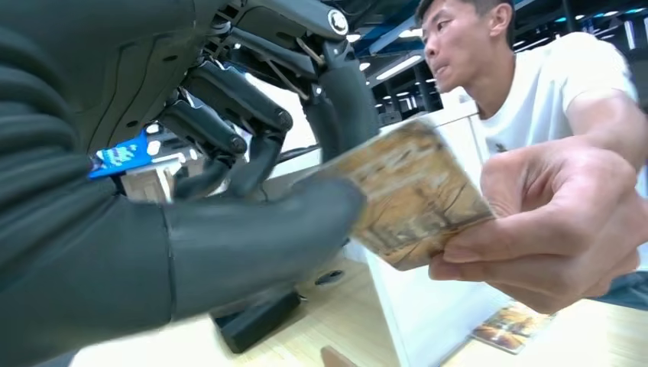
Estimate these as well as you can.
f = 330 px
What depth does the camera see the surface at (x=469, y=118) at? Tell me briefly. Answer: That's 38.0 centimetres.
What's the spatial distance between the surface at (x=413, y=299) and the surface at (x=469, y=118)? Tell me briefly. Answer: I get 21.3 centimetres.
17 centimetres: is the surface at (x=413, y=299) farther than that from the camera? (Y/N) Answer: Y.
